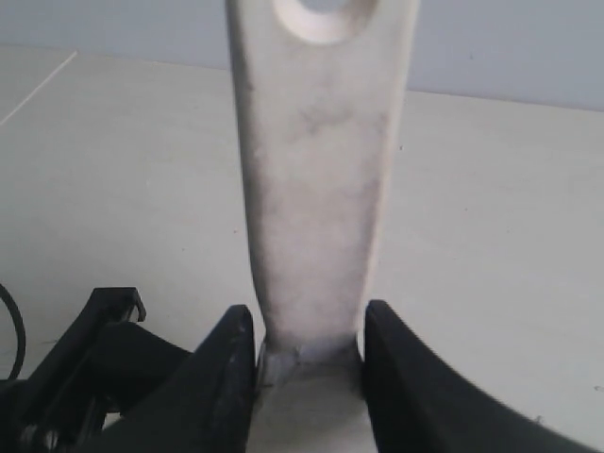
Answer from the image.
The estimated depth of the pale wooden handle at pixel (316,189) from the camera is 85 mm.
The scene depth at the point at (89,26) is 670 mm.
The pale wooden handle at pixel (316,189) and the point at (494,243) sit about 300 mm from each other.
